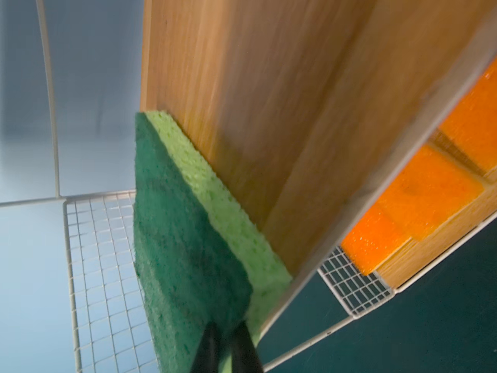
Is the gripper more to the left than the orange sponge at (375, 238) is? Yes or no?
Yes.

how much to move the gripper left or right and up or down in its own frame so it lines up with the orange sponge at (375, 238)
Right by 16.8 cm / down by 7.9 cm.

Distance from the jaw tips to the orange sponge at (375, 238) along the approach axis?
16.8 cm.

